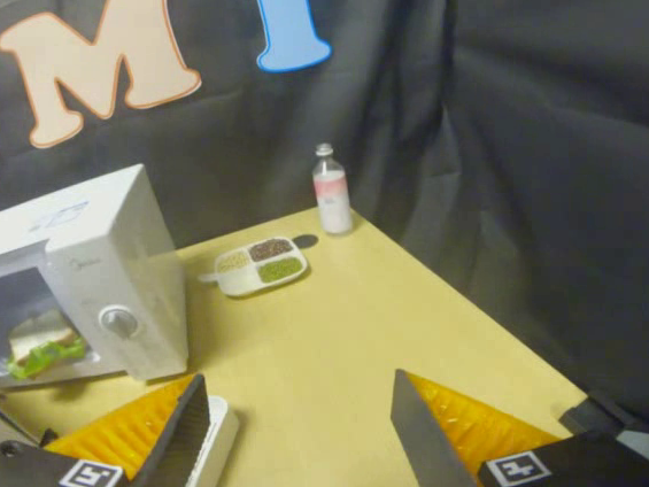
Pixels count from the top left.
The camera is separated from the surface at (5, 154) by 52cm.
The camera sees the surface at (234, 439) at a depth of 34cm.
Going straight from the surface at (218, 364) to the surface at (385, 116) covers 70cm.
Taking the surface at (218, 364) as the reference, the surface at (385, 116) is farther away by 36cm.
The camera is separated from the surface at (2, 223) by 41cm.
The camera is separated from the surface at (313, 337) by 48cm.
